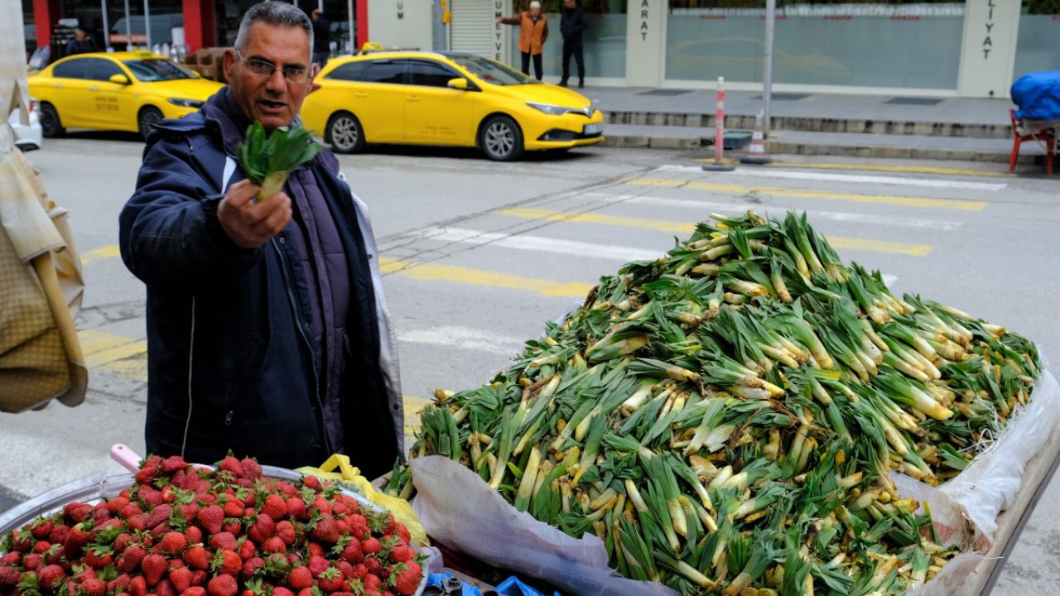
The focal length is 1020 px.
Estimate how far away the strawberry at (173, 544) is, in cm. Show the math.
Opposite edges: (156, 545), (187, 545)
Real size ~ 5.9 cm
Size in pixels = 187 - 156 = 31 px
Depth = focal length * real size / size in pixels = 1020 * 5.9 / 31 = 194.1 cm
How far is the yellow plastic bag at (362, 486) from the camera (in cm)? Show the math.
Opposite edges: (304, 467), (427, 544)
Real size ~ 37.9 cm
Size in pixels = sqrt((427 - 304)**2 + (544 - 467)**2) = 145 px
Depth = focal length * real size / size in pixels = 1020 * 37.9 / 145 = 266.6 cm
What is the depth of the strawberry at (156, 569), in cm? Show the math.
Opposite edges: (154, 553), (154, 585)
Real size ~ 6.1 cm
Size in pixels = 585 - 553 = 32 px
Depth = focal length * real size / size in pixels = 1020 * 6.1 / 32 = 194.4 cm
